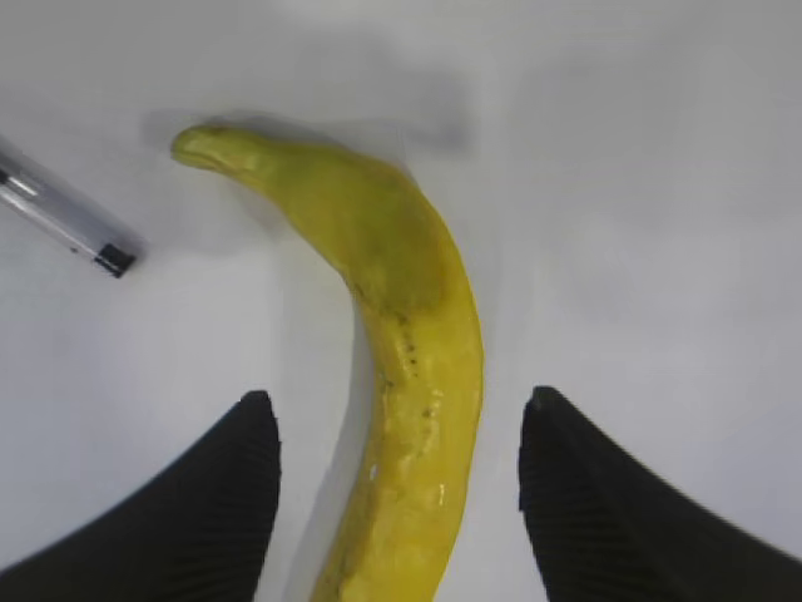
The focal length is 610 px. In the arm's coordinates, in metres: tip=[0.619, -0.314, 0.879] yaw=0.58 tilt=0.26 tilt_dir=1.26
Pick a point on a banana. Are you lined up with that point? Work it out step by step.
Banana: pixel (414, 340)
Spot straight below the gripper: (353, 313)
Gap right in the picture ≈ 0.015 m
Gap up in the picture ≈ -0.005 m
Picture right, in the arm's axes = (cos(yaw), sin(yaw)) = (cos(0.58), sin(0.58)) = (0.836, 0.548)
Picture up, in the arm's axes = (-sin(yaw), cos(yaw)) = (-0.548, 0.836)
Move = gap right × picture right + gap up × picture up = 0.015 × (0.836, 0.548) + (-0.005) × (-0.548, 0.836) = (0.015, 0.004) m
New position = tip + move = (0.619, -0.314) + (0.015, 0.004) = (0.634, -0.310) m
Length of the move = √(0.015² + 0.004²) = 0.016 m
Lined up (within 0.02 m)? 0.016 < 0.02, so yes
